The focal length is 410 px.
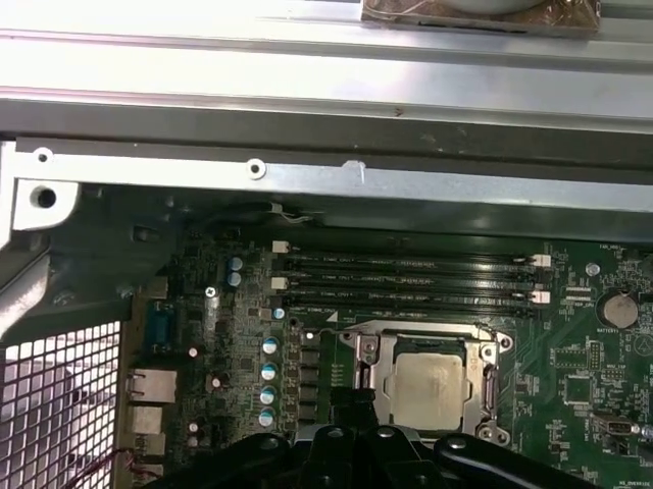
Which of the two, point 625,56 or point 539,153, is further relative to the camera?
point 625,56

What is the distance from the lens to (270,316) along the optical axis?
0.237 m

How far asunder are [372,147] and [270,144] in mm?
24

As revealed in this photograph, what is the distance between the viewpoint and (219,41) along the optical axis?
272mm

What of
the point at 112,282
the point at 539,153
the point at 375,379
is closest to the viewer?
the point at 539,153

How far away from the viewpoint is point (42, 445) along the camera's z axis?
0.148 meters

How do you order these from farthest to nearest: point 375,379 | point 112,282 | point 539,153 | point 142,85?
point 142,85, point 375,379, point 112,282, point 539,153

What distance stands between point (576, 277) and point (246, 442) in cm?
22.2

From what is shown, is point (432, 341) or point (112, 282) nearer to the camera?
point (112, 282)

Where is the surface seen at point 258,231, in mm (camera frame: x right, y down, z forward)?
(-39, -10, 243)

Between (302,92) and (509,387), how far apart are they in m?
0.228

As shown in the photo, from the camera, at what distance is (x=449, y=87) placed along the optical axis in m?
0.273

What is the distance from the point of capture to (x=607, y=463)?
0.777 ft

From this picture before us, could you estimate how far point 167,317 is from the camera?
237 mm

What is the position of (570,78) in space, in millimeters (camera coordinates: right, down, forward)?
(168, -116, 273)

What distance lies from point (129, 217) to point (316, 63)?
0.182 meters

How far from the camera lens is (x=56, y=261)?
0.373 ft

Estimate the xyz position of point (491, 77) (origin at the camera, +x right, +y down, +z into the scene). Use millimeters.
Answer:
(114, -117, 273)

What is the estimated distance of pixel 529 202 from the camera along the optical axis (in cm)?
9.4

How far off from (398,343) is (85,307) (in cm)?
16.1

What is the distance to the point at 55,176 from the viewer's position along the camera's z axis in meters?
0.094

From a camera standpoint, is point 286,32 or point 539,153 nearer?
point 539,153

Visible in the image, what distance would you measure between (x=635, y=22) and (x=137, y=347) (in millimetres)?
381
